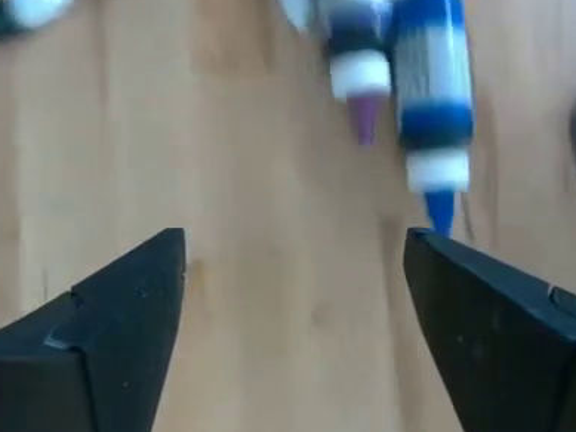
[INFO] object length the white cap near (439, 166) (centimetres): 2.9
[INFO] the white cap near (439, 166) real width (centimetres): 1.9
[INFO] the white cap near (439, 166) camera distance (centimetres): 22.3
